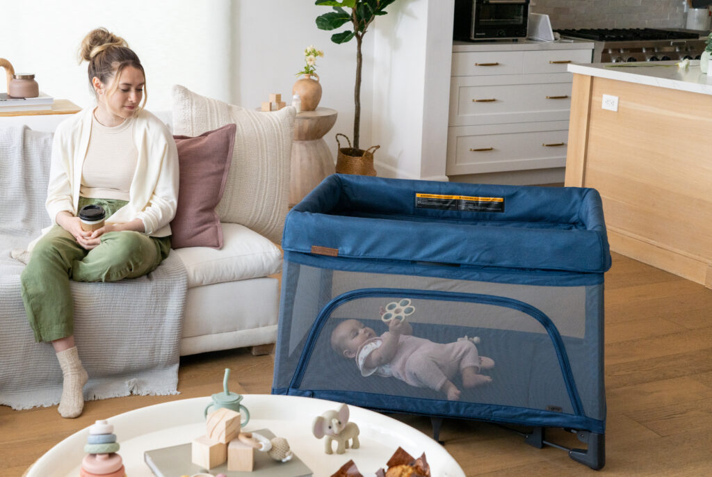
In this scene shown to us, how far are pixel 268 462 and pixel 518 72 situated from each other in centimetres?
384

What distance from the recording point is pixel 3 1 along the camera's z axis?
4102mm

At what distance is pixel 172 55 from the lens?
4.51 m

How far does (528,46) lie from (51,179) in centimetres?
318

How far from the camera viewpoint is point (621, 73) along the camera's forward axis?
142 inches

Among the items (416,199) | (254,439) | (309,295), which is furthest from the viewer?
(416,199)

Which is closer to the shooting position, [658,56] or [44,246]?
[44,246]

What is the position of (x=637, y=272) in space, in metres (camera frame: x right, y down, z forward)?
(1.30, 0.16, 3.54)

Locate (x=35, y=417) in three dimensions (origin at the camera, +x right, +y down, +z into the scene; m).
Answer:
(-0.91, 0.51, 2.18)

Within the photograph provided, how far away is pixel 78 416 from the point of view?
2176 millimetres

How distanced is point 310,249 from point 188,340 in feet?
2.44

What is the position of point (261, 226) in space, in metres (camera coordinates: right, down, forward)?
(-0.34, -0.04, 2.80)

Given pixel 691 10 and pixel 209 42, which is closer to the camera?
pixel 209 42

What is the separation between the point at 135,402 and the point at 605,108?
266 centimetres

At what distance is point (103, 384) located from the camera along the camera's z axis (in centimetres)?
233

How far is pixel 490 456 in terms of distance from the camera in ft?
6.69

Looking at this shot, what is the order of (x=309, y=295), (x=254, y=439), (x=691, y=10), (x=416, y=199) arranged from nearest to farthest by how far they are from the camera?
(x=254, y=439), (x=309, y=295), (x=416, y=199), (x=691, y=10)

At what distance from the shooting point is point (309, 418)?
1556mm

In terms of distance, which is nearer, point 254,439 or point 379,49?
point 254,439

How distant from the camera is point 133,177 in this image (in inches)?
96.1

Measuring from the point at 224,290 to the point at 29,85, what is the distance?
135cm

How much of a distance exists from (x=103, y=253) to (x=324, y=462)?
115 cm

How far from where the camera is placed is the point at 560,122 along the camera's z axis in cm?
497
